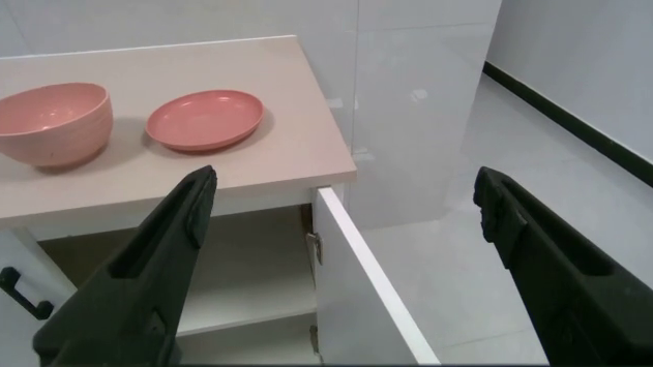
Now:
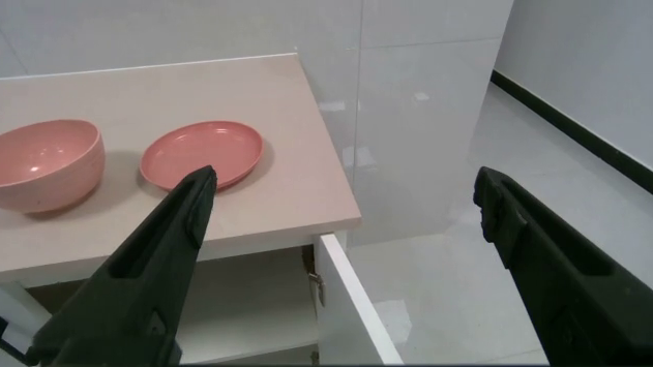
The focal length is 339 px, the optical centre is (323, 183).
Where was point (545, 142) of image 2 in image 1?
[541, 134]
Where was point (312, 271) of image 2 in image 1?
[310, 231]
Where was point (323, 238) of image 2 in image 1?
[321, 191]
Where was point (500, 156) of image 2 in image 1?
[496, 148]
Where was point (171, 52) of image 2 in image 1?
[174, 33]
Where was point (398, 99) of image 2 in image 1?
[396, 85]
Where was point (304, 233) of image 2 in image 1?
[303, 186]
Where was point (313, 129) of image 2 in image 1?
[311, 99]
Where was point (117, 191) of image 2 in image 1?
[124, 151]
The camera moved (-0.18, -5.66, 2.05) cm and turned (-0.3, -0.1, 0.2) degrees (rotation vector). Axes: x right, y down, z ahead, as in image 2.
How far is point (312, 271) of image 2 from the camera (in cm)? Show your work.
Same point in image 1: (310, 231)
Lens distortion: small
Without the rotation = (310, 231) rotated by (0.3, 0.1, -0.2) degrees = (311, 229)
Shift in y = 229 - 271 = -42 px
Pixels from centre = 229 - 183 = 46 px
Depth = (focal length × move down - pixels from centre × move ahead) / shift = (339 × (-5.66) - 46 × 2.05) / (-42) = (-1918.74 - 94.3) / (-42) = -2013.04 / (-42) = 47.9 cm
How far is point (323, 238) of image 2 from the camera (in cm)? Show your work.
Same point in image 1: (321, 191)
Lens distortion: small
Without the rotation = (321, 191) rotated by (0.3, 0.1, -0.2) degrees = (322, 189)
Shift in y = 189 - 238 = -49 px
Pixels from centre = 189 - 183 = 6 px
Depth = (focal length × move down - pixels from centre × move ahead) / shift = (339 × (-5.66) - 6 × 2.05) / (-49) = (-1918.74 - 12.3) / (-49) = -1931.04 / (-49) = 39.4 cm
